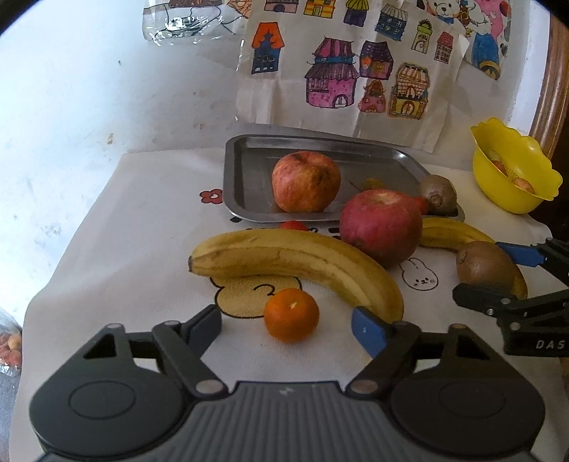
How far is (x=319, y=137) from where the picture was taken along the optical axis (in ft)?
1.287

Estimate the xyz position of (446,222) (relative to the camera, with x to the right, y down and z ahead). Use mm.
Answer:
(168, -26, 242)

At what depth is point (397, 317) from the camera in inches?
6.06

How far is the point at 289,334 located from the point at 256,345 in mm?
24

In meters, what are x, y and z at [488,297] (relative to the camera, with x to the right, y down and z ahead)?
(0.141, 0.035, 0.141)

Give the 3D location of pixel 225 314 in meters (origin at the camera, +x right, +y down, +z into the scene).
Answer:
(-0.041, 0.045, 0.167)

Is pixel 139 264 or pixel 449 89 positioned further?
pixel 449 89

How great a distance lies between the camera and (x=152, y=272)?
0.604 feet

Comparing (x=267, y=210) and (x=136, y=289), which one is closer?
(x=136, y=289)

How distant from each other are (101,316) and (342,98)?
0.400m

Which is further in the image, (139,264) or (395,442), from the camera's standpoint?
(139,264)

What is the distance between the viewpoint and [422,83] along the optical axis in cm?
34.1

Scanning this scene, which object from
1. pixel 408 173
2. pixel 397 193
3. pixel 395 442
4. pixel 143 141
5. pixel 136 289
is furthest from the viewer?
pixel 408 173

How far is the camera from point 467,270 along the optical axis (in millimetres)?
187

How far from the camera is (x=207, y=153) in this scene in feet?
1.154

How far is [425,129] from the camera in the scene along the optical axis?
403mm

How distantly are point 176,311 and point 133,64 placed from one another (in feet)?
1.137

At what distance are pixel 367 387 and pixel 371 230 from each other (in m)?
0.141

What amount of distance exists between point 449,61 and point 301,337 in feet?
1.654

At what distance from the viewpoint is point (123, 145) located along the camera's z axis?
33.4 cm

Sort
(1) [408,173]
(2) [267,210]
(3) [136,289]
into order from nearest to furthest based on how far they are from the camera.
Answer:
(3) [136,289] < (2) [267,210] < (1) [408,173]

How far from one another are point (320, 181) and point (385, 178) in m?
0.179

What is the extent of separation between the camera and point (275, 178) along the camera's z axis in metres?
0.238
